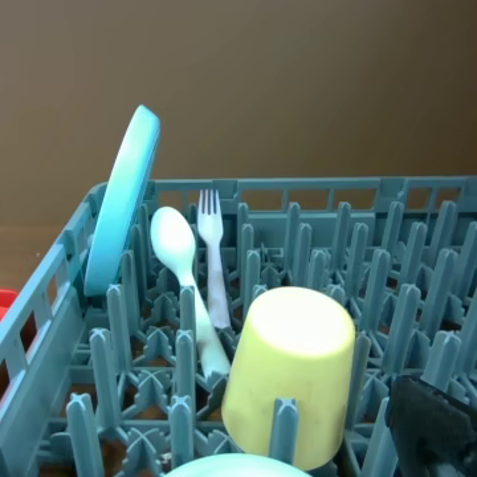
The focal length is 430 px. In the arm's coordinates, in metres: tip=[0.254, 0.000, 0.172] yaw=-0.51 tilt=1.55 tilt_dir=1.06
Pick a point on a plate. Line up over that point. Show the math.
Plate: pixel (123, 199)
Spot straight below the gripper: below the image
Gap right in the image ≈ -0.048 m
Gap up in the image ≈ 0.233 m
Image right, in the arm's axes = (cos(yaw), sin(yaw)) = (cos(-0.51), sin(-0.51)) = (0.873, -0.488)
Image up, in the arm's axes = (-sin(yaw), cos(yaw)) = (0.488, 0.873)
Move = gap right × image right + gap up × image up = -0.048 × (0.873, -0.488) + 0.233 × (0.488, 0.873) = (0.072, 0.227) m
Goal = tip + move = (0.254, 0.000) + (0.072, 0.227) = (0.326, 0.227) m
Length of the move = √(0.072² + 0.227²) = 0.238 m
Lined up before moving (within 0.02 m)? 0.238 ≥ 0.02, so no
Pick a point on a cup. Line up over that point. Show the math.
Cup: pixel (294, 371)
Spot straight below the gripper: below the image
Gap right in the image ≈ 0.054 m
Gap up in the image ≈ 0.094 m
Image right, in the arm's axes = (cos(yaw), sin(yaw)) = (cos(-0.51), sin(-0.51)) = (0.873, -0.488)
Image up, in the arm's axes = (-sin(yaw), cos(yaw)) = (0.488, 0.873)
Move = gap right × image right + gap up × image up = 0.054 × (0.873, -0.488) + 0.094 × (0.488, 0.873) = (0.093, 0.056) m
Goal = tip + move = (0.254, 0.000) + (0.093, 0.056) = (0.347, 0.056) m
Length of the move = √(0.093² + 0.056²) = 0.109 m
Lined up before moving (within 0.02 m)? 0.109 ≥ 0.02, so no
